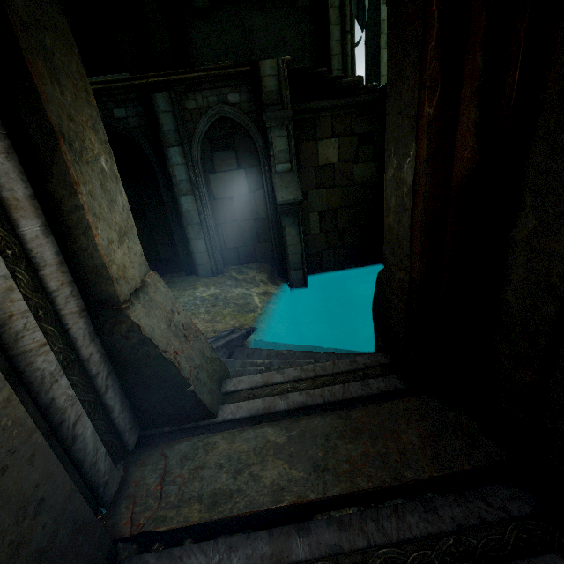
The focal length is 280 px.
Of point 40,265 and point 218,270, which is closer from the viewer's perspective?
point 40,265

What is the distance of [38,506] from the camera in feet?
3.87

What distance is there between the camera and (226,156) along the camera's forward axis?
833 cm

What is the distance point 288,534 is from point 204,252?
7.89 metres

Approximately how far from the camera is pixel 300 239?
8203mm

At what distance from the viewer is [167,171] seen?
7.86 m

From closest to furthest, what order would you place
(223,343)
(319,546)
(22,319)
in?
1. (22,319)
2. (319,546)
3. (223,343)

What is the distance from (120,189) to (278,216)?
656 cm

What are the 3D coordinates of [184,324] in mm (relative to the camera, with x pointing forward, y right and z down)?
(2578, -890, 391)

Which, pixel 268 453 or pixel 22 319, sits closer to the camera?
pixel 22 319

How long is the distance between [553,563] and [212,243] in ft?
28.1

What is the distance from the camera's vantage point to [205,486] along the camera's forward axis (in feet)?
6.03

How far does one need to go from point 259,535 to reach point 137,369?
1326 mm

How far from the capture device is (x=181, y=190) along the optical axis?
7973 mm

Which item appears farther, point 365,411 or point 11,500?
point 365,411

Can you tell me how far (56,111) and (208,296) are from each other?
657 centimetres

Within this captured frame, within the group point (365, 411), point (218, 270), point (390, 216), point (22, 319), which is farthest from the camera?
point (218, 270)

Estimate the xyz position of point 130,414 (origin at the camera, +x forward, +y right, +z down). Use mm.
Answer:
(2207, -1183, 1038)

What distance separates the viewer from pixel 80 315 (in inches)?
71.4

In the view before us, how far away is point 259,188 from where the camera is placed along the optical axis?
8.76 m

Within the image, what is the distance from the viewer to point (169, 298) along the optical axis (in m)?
2.54

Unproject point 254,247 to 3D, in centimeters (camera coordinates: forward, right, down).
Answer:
(945, -93, -117)

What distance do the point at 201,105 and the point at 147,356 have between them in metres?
7.50
